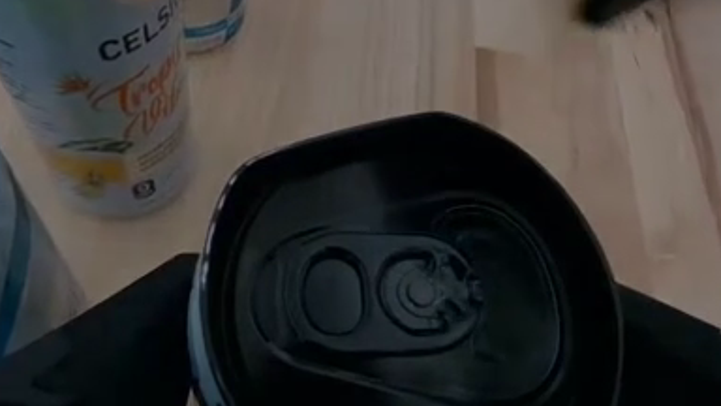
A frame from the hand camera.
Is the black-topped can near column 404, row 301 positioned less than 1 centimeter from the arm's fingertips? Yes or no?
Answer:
No.
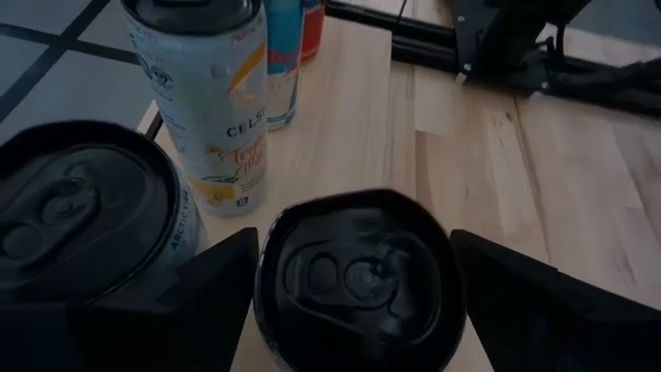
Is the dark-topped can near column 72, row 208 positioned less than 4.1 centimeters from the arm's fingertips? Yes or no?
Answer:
No.
